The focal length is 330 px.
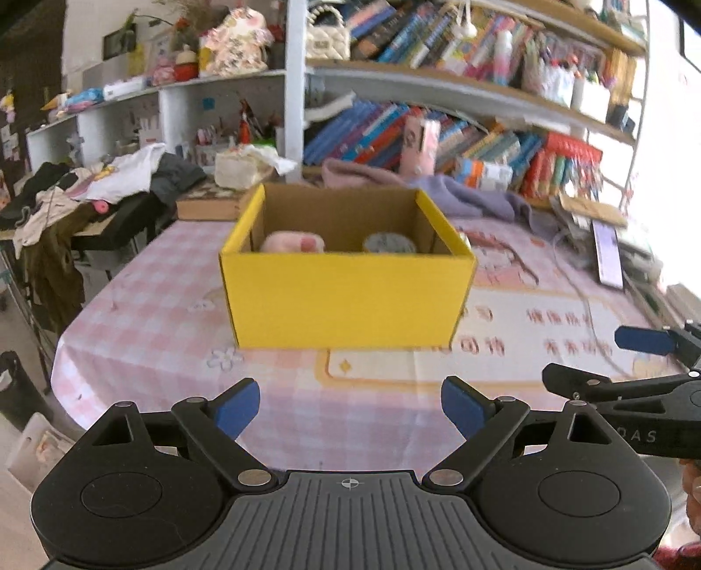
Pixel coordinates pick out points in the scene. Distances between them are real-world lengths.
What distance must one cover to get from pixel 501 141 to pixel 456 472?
0.899 metres

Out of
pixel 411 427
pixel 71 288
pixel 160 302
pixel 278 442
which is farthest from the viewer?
pixel 71 288

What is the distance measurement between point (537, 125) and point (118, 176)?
1214mm

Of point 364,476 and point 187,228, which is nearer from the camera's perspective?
point 364,476

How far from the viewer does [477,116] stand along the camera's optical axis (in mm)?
813

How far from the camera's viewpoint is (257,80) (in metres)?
0.842

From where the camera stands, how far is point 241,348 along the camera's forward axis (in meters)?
0.342

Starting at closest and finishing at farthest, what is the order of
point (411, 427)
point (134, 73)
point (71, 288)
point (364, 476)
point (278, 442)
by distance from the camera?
1. point (364, 476)
2. point (411, 427)
3. point (278, 442)
4. point (71, 288)
5. point (134, 73)

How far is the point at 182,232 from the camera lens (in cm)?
55.9

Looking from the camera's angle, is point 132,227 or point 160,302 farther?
point 132,227

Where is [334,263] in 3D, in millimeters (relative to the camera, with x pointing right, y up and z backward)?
(-15, 34, -283)

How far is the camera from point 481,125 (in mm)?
715

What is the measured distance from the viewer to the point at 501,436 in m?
0.072

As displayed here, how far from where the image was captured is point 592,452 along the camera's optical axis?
5.7 cm

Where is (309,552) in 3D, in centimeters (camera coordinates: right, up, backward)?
(-0.7, -4.0, -4.1)

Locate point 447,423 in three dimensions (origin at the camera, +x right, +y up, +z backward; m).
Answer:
(0.095, -0.120, -0.302)

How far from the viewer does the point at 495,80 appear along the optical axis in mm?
609

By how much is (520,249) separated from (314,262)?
0.501 meters

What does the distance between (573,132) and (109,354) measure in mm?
1348

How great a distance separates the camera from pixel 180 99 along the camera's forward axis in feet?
2.496

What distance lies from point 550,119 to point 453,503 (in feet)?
3.808

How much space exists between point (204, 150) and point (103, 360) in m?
0.773

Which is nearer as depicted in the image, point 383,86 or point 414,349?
point 414,349
